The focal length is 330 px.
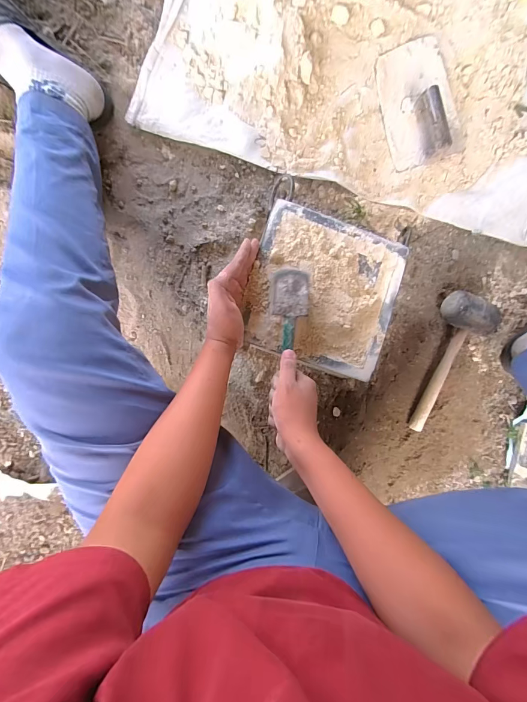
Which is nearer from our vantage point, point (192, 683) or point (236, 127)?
point (192, 683)

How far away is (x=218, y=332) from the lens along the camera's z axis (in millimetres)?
459

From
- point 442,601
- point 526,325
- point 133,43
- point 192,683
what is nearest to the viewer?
point 192,683

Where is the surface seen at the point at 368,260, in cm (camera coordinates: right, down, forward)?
(17.5, -15.2, 55.9)

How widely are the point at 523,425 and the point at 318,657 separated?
2.353ft

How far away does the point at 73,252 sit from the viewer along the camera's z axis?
449 millimetres

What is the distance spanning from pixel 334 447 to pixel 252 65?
0.746 meters

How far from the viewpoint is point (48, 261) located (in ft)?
1.388

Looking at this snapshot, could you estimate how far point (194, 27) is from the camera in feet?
2.014

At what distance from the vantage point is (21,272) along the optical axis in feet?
1.350

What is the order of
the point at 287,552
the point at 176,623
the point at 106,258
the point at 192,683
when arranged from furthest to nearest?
the point at 106,258 > the point at 287,552 > the point at 176,623 > the point at 192,683

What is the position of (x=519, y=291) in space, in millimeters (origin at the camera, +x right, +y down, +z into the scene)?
(542, -127, 709)

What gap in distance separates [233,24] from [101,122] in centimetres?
30.3

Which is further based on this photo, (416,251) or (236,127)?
(416,251)

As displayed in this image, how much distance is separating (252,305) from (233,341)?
0.094 meters

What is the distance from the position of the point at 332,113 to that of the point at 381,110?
0.335 feet

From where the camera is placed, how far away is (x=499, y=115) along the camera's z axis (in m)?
0.674

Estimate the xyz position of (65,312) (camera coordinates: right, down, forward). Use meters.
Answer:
(-0.234, -0.046, 0.396)

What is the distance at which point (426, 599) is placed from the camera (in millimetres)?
314

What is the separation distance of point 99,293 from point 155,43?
0.502 meters

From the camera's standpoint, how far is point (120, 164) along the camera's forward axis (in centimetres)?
63.5

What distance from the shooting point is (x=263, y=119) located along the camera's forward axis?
0.630 metres

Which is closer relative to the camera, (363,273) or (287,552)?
(287,552)
